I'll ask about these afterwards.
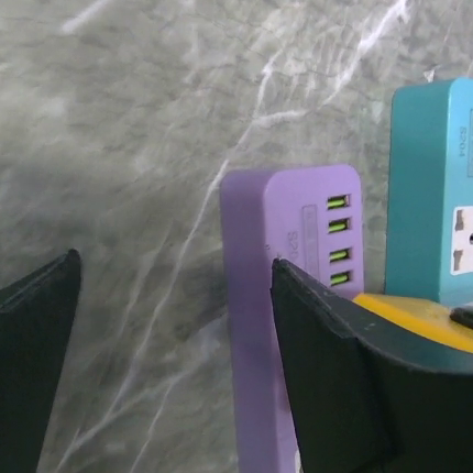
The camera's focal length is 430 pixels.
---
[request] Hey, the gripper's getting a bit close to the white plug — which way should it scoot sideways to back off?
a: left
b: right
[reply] a: left
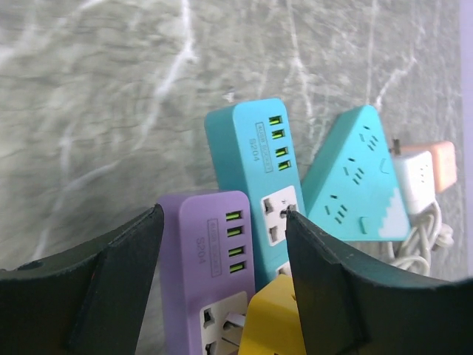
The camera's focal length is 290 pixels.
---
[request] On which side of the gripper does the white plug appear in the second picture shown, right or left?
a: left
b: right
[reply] b: right
